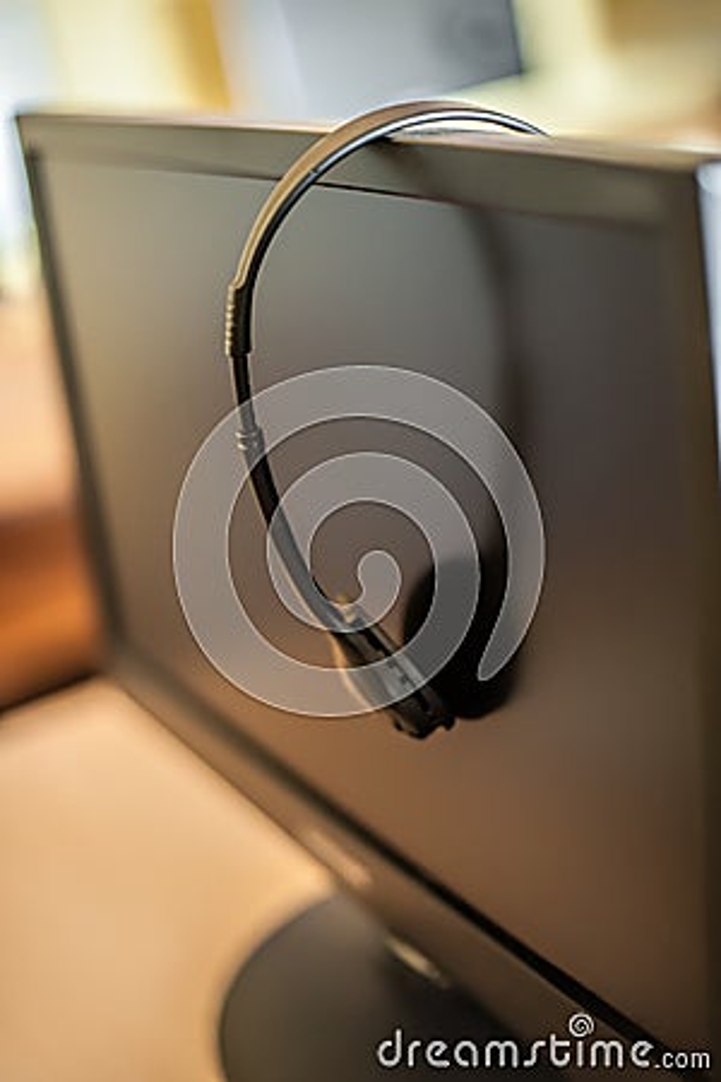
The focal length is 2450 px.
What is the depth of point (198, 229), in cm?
86.0
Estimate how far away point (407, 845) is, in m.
0.858
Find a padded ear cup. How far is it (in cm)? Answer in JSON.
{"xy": [392, 681], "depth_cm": 78.9}
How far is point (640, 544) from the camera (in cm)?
68.9
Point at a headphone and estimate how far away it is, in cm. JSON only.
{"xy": [251, 438], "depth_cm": 80.2}
